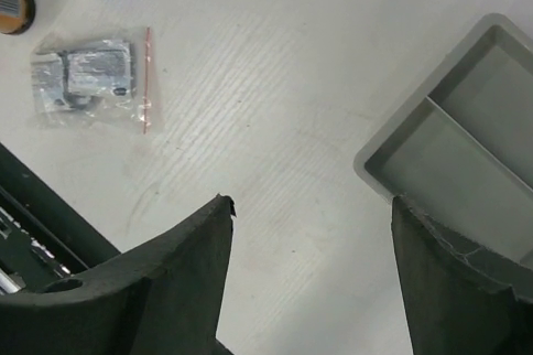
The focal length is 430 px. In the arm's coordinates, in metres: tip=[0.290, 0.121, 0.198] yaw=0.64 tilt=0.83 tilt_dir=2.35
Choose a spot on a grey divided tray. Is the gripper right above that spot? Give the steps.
Grey divided tray: pixel (515, 154)
Going straight down, the gripper lands at: (349, 161)
Offset right in the picture ≈ 0.123 m
Offset up in the picture ≈ 0.007 m
Picture right, in the arm's axes = (cos(yaw), sin(yaw)) = (cos(0.64), sin(0.64)) = (0.802, 0.597)
Picture up, in the arm's axes = (-sin(yaw), cos(yaw)) = (-0.597, 0.802)
Move = offset right × picture right + offset up × picture up = 0.123 × (0.802, 0.597) + 0.007 × (-0.597, 0.802) = (0.094, 0.079) m
Goal = tip + move = (0.290, 0.121) + (0.094, 0.079) = (0.384, 0.200) m
Length of the move = √(0.094² + 0.079²) = 0.123 m
Lined up (within 0.02 m)? 0.123 ≥ 0.02, so no
